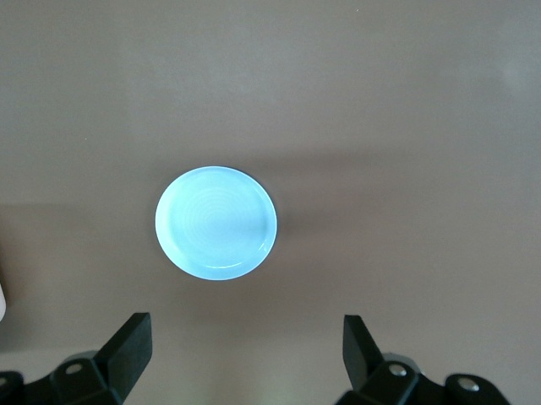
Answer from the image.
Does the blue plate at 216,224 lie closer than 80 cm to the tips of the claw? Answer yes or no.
Yes
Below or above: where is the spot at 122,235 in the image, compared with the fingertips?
Above
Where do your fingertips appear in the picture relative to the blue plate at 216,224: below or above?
Below
